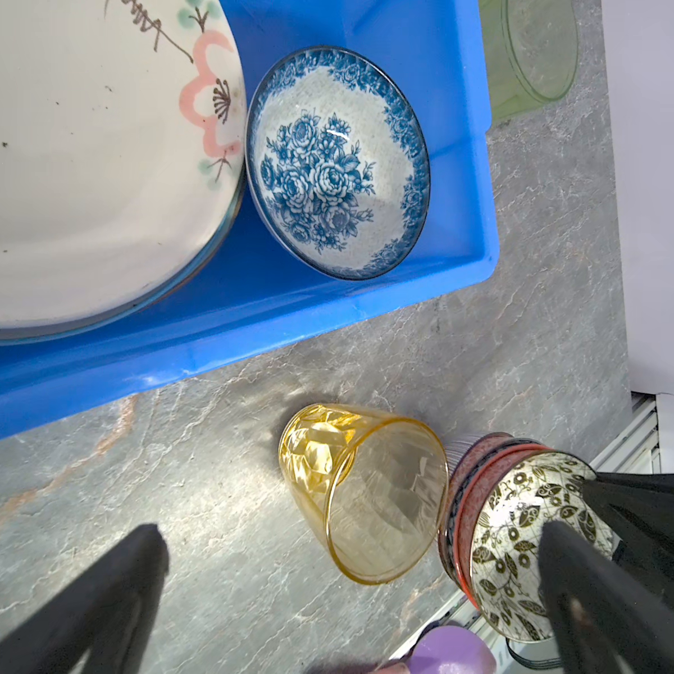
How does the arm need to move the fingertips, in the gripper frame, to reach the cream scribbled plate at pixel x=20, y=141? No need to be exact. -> Move the gripper 13 centimetres left, 8 centimetres up and 12 centimetres forward.
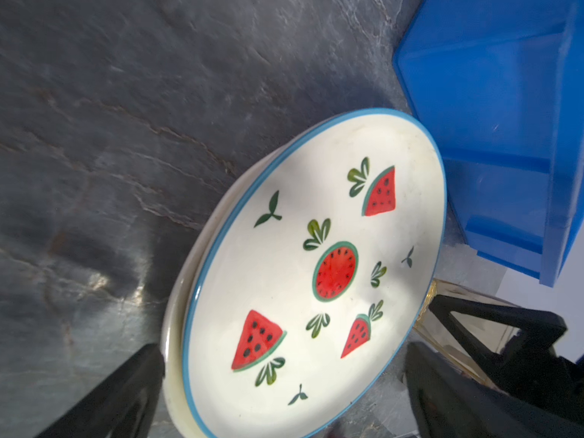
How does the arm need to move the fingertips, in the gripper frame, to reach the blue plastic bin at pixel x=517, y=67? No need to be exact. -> Move the gripper 12 centimetres right, 9 centimetres up and 8 centimetres forward.
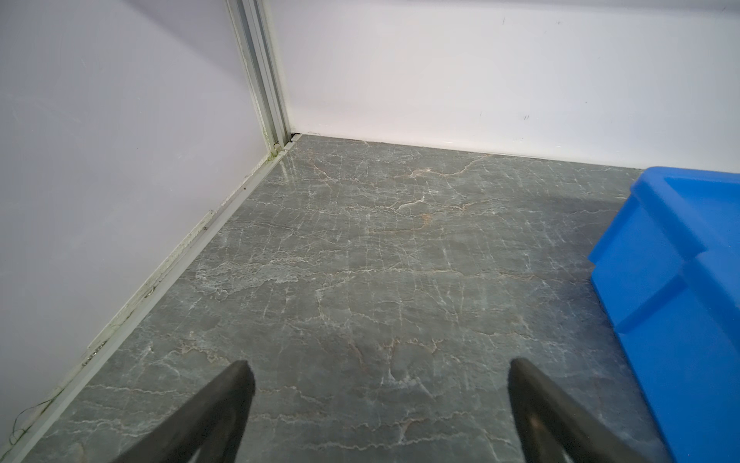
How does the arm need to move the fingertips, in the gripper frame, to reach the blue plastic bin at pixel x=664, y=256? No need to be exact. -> Move the gripper 18 centimetres right, 0 centimetres up and 7 centimetres forward.
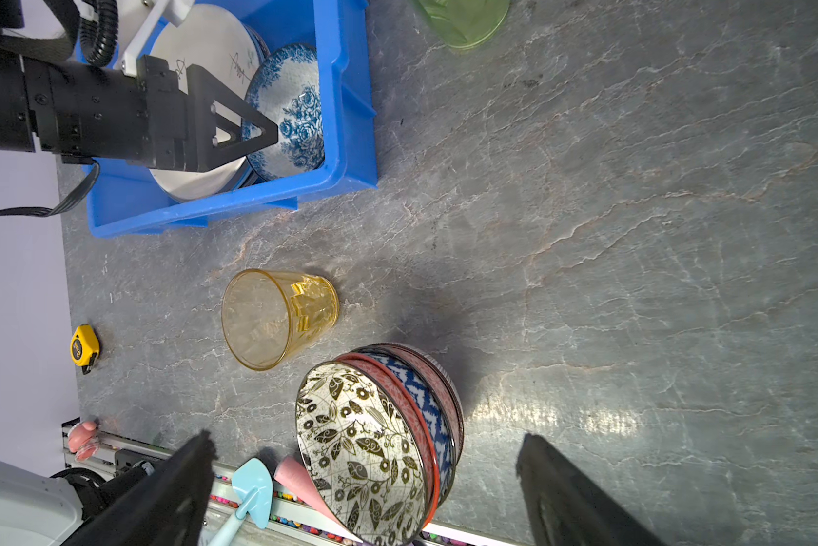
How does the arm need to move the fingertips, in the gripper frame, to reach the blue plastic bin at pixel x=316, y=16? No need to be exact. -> Move the gripper 3 centimetres left, 13 centimetres up and 22 centimetres forward.
